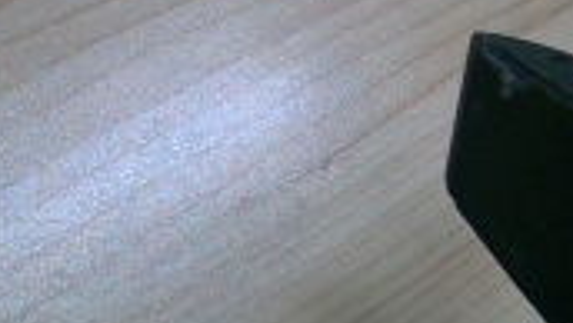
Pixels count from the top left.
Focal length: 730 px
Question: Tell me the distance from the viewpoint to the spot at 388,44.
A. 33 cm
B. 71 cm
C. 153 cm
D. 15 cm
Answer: D. 15 cm

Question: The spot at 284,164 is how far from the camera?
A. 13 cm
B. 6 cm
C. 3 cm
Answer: A. 13 cm

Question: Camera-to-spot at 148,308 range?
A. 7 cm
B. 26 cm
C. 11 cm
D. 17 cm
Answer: C. 11 cm

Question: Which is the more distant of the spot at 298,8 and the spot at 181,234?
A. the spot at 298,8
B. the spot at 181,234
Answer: A. the spot at 298,8

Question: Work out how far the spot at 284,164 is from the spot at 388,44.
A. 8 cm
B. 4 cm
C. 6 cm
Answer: B. 4 cm

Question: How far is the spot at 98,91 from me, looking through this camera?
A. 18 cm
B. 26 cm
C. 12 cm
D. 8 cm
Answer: C. 12 cm

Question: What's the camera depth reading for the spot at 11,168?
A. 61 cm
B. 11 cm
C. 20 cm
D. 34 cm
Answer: B. 11 cm

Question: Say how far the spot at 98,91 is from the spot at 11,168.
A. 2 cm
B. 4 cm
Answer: A. 2 cm

